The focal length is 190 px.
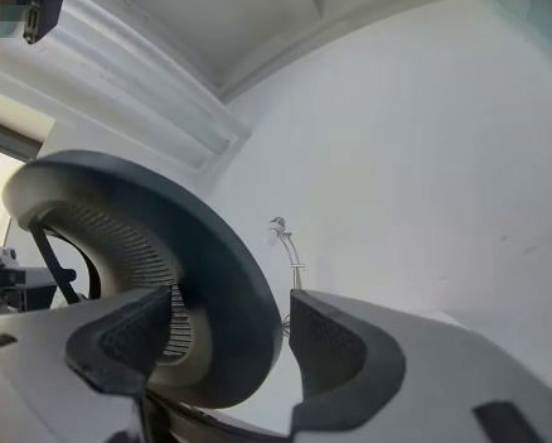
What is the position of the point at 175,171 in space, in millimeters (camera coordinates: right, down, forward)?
(-720, -365, 1217)

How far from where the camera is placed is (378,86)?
83.6 cm

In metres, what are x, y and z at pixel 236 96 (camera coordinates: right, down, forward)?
(-0.308, -1.096, 1.437)

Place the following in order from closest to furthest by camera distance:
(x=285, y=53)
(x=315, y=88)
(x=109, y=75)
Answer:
(x=109, y=75), (x=315, y=88), (x=285, y=53)

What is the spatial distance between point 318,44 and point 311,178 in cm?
117.7

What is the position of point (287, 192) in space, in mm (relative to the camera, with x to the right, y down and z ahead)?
(64, -148, 983)

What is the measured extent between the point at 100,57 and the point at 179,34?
1.303 meters

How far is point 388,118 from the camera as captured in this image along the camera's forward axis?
0.789 metres

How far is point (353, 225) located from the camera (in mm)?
802

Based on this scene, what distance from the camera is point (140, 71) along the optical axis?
59.9 centimetres

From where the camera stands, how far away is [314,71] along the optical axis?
1.071m

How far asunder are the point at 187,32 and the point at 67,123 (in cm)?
153.7

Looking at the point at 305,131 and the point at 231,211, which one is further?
the point at 231,211

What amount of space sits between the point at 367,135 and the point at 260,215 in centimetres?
66.5

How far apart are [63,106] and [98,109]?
209mm

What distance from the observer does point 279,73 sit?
48.90 inches

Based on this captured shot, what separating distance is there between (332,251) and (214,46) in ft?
7.157

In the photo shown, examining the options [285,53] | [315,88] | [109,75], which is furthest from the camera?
[285,53]

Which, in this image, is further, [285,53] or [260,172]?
[285,53]

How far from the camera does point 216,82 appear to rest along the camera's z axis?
168.6 centimetres

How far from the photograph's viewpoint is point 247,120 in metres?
1.266

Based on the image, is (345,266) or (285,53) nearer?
(345,266)

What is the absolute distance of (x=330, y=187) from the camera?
0.881 meters
